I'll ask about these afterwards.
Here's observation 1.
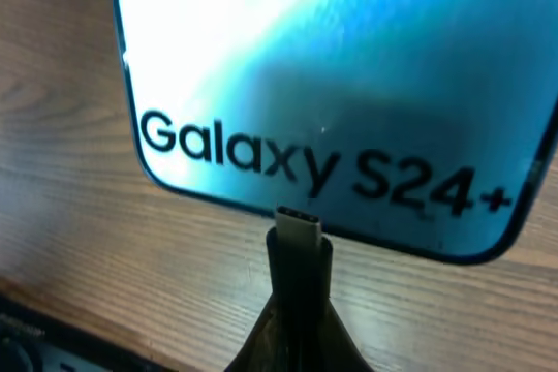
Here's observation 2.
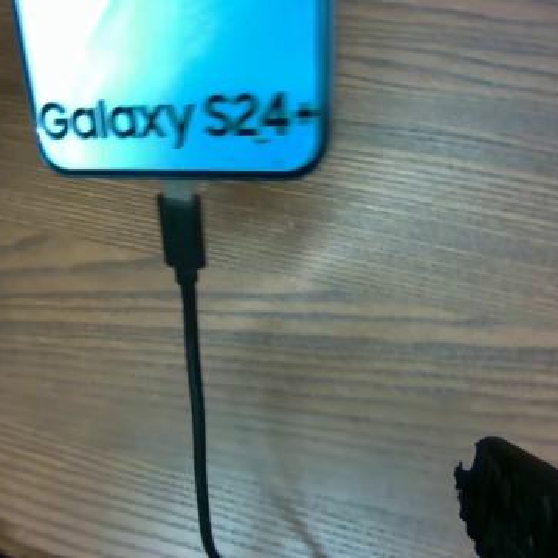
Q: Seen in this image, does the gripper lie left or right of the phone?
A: right
